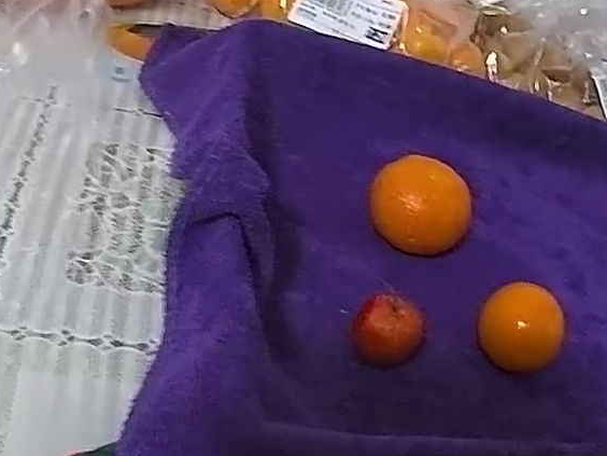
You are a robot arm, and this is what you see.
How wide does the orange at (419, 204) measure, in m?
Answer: ~0.039 metres
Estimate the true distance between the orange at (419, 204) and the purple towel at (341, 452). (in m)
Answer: ~0.119 metres
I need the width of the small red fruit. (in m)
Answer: ~0.024 metres
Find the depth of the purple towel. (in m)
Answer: ~0.155 metres
